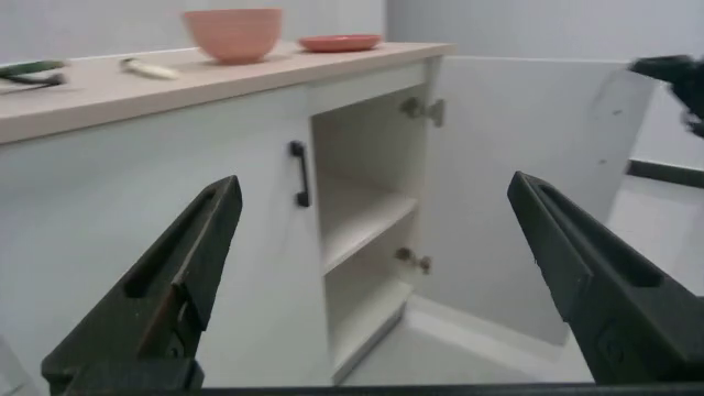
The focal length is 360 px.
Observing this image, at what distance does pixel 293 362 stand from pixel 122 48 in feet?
2.626

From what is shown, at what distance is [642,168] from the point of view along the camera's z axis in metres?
1.690

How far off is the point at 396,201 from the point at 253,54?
55.0 centimetres

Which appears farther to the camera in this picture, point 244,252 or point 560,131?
point 560,131

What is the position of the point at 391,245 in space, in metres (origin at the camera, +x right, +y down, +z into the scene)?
(0.116, 0.126, 1.029)

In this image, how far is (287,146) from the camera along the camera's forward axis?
0.518 meters

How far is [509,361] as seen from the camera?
3.248 ft

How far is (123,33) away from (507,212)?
0.971m

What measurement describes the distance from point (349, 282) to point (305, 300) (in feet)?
1.492

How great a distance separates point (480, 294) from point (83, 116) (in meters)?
0.912

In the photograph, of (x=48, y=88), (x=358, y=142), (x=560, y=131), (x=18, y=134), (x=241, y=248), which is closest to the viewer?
(x=18, y=134)

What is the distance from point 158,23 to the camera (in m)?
0.869

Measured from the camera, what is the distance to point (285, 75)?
0.458 metres

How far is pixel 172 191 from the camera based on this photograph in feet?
1.307

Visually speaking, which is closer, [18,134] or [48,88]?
[18,134]

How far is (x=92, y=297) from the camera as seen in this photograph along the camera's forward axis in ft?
1.195

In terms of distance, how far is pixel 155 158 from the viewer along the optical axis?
373mm

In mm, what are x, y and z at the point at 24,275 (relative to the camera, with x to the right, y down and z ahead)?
(-291, 66, 314)

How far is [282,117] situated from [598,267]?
0.457 metres

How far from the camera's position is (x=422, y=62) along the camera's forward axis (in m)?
0.750

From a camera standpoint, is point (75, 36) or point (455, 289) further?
point (455, 289)

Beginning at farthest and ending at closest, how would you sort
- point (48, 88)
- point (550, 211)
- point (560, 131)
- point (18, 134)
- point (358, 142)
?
point (358, 142) → point (560, 131) → point (48, 88) → point (18, 134) → point (550, 211)

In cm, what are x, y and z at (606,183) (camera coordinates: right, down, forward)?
(49.9, -3.6, 68.6)
